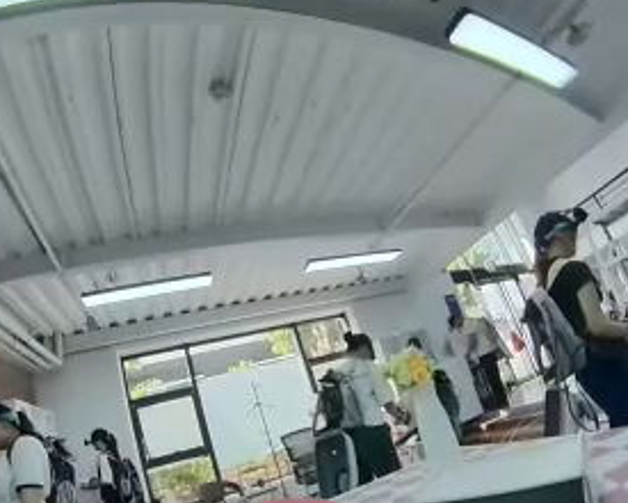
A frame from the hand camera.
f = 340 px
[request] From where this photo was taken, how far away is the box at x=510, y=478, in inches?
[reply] About 13.7 inches.
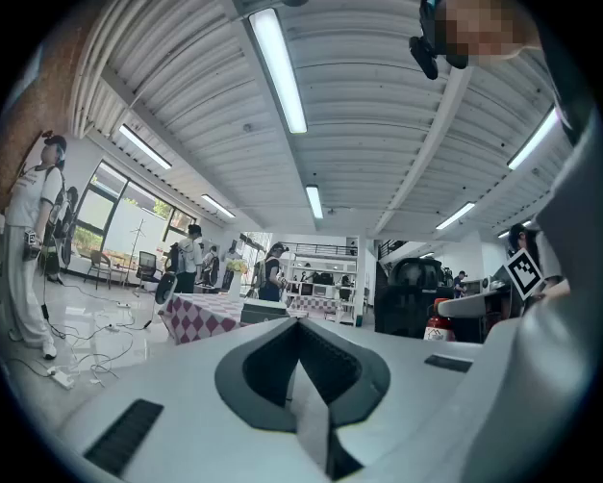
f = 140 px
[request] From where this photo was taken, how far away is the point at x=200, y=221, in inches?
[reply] About 167.6 inches.
